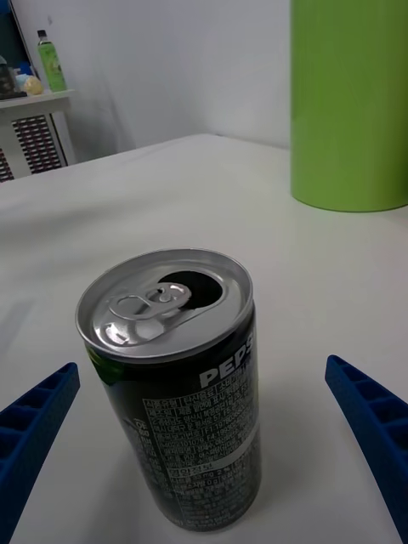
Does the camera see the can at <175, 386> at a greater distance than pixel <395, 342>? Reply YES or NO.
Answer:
NO
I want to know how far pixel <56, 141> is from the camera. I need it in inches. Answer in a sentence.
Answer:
Relative to the camera, pixel <56, 141> sits at a depth of 55.2in.
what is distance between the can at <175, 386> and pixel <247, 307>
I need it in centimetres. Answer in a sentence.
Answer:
Pixel <247, 307> lies at a distance from the can at <175, 386> of about 2.8cm.
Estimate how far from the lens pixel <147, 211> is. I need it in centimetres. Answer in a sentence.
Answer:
Measured from the camera, pixel <147, 211> is 43.8cm away.
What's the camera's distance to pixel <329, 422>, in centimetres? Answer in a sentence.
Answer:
From the viewpoint of this photo, pixel <329, 422> is 16.6cm away.
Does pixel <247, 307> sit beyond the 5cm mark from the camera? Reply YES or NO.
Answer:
YES
